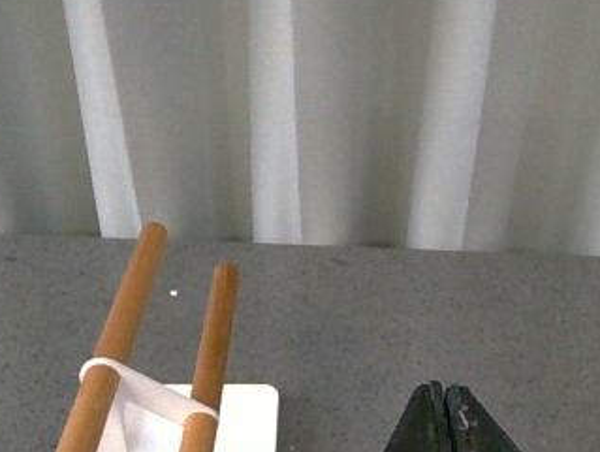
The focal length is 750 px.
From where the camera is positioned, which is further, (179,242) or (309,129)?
(179,242)

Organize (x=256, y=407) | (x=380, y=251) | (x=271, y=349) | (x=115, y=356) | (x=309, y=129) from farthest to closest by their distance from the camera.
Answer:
(x=380, y=251)
(x=309, y=129)
(x=271, y=349)
(x=256, y=407)
(x=115, y=356)

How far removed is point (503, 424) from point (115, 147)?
374 millimetres

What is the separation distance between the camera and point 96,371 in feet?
1.031

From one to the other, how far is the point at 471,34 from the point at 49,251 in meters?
0.396

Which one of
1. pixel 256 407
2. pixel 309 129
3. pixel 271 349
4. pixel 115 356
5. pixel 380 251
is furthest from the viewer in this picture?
pixel 380 251

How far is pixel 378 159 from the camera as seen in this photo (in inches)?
25.67

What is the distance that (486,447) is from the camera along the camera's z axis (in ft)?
0.266

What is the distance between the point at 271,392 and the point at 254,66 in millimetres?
258

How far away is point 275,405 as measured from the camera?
0.488 meters

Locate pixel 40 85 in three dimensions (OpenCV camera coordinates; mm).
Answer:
(-214, -116, 647)

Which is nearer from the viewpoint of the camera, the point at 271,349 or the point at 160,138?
the point at 271,349

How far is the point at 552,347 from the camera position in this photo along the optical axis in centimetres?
55.2

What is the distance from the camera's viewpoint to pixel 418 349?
55.1cm

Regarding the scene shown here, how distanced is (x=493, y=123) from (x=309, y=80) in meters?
0.153

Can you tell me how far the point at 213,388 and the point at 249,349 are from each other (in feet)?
0.679

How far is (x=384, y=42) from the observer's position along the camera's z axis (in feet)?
1.947

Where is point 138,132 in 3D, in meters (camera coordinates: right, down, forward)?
(-0.130, -0.075, 0.624)

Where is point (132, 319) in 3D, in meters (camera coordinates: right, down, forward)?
(-0.076, 0.043, 0.351)

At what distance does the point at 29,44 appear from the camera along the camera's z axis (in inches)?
24.74

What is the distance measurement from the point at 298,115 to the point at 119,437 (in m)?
0.324

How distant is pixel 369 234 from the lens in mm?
693

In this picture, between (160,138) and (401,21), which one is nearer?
(401,21)
